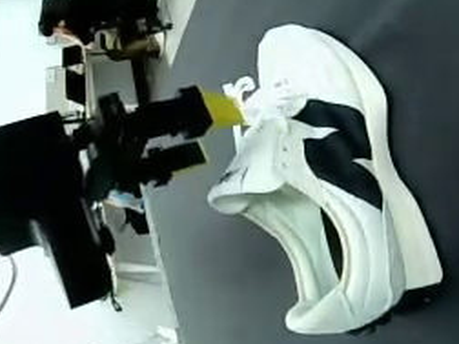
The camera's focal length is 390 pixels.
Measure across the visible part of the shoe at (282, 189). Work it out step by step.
Physical span ≈ 14.2 cm
Edge pixels: (220, 210), (388, 155)
Span in pixels = √((388 − 220)² + (210 − 155)²) = 177 px
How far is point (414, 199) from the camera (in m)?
0.28
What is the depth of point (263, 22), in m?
0.45
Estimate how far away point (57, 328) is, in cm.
284.6
